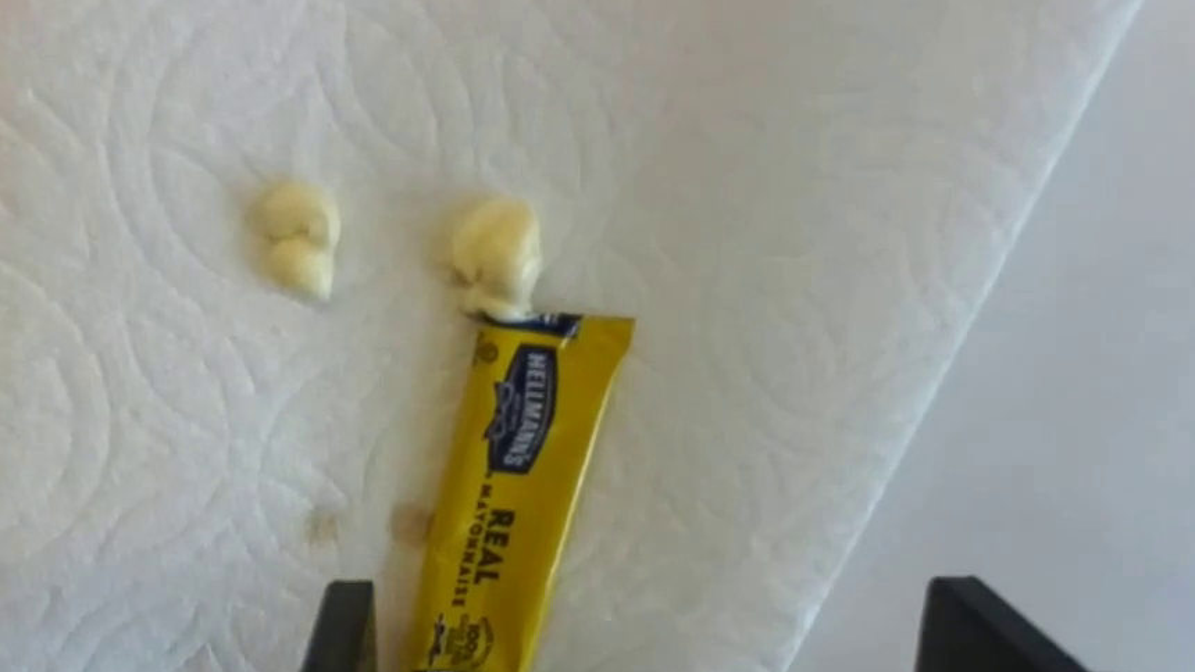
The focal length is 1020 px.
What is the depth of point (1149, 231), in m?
0.198
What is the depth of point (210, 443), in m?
0.172
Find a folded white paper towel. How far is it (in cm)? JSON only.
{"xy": [56, 393], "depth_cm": 16.3}
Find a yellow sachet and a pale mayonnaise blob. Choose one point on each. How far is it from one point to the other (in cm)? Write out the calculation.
Yellow sachet: at (491, 558), depth ~ 18.1 cm
Pale mayonnaise blob: at (495, 249), depth ~ 15.3 cm
Difference in the image plane ~ 4.9 cm
Depth difference = 18.1 - 15.3 = 2.8 cm
Straight-line distance = sqrt(difference in the image plane**2 + depth difference**2) = sqrt(4.9**2 + 2.8**2) = 5.6 cm
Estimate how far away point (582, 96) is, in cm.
15.1
